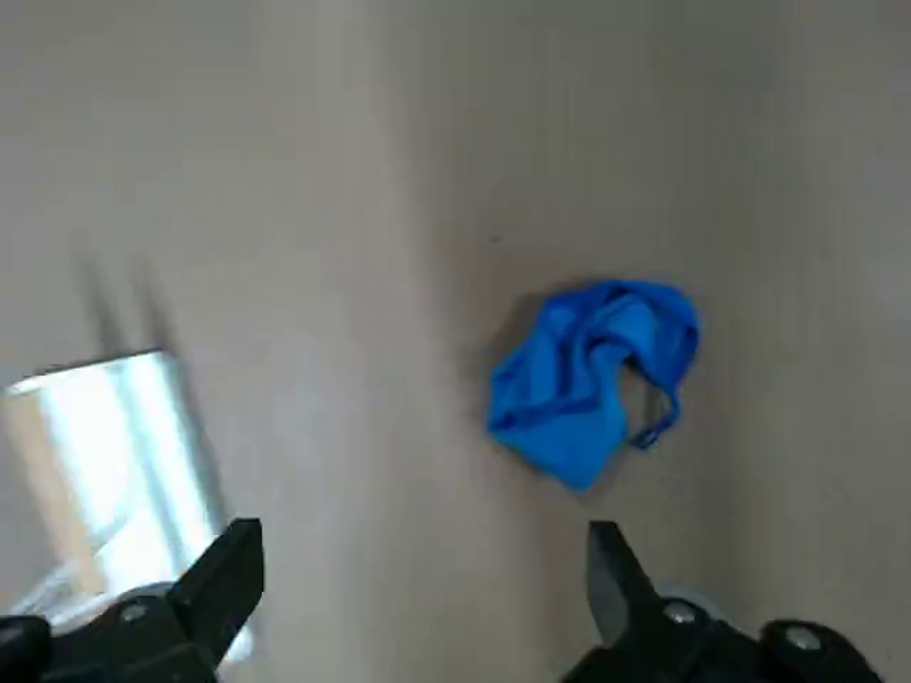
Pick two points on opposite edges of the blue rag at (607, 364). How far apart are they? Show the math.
Real size ≈ 15.0 cm
Edge pixels: (534, 463), (666, 287)
Size in pixels = √((666 − 534)² + (463 − 287)²) = 220 px
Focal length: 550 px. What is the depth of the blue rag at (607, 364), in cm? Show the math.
Depth = focal length × real size / size in pixels = 550 × 15.0 / 220 = 37.5 cm
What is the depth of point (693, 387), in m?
0.407
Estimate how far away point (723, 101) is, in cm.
37.2
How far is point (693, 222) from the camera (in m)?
0.386
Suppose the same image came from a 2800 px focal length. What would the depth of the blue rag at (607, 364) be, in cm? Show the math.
Depth = focal length × real size / size in pixels = 2800 × 15.0 / 220 = 190.9 cm
